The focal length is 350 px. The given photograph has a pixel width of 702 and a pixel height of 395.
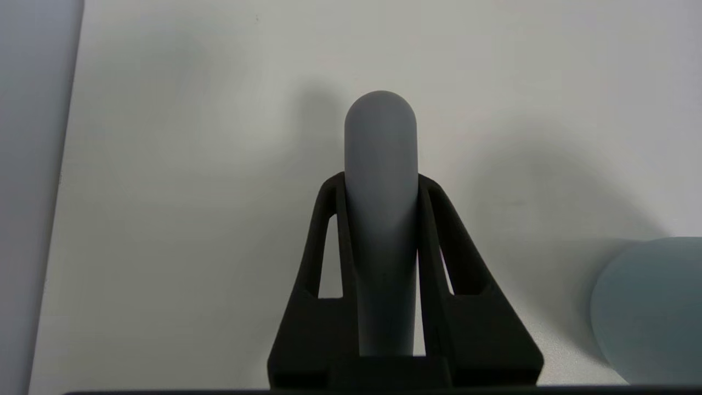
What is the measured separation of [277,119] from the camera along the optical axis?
16.8 centimetres

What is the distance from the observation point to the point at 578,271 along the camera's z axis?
163mm

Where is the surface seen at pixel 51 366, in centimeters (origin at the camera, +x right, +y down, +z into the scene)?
(-13.8, 7.4, 15.9)

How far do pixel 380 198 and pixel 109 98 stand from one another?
5.88 inches

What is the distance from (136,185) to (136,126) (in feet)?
0.093

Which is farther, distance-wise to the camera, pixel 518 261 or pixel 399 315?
pixel 518 261

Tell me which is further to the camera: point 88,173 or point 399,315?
point 88,173

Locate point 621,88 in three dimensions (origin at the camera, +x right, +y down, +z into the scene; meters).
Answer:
(0.129, -0.055, 0.170)

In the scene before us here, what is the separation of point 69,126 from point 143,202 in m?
0.052

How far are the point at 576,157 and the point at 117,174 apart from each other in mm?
218

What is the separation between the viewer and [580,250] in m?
0.164

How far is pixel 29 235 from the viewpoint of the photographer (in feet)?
0.514

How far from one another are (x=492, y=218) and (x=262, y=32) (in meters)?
0.142

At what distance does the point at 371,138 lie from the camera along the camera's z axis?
0.343 ft

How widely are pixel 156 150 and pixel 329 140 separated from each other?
8.2 centimetres

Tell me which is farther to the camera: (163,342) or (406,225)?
(163,342)

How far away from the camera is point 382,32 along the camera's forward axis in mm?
172

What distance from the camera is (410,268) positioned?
0.108m

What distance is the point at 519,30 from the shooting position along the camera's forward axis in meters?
0.172

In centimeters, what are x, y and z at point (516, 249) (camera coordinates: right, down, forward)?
(7.5, 2.2, 16.4)

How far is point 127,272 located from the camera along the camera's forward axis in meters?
0.162
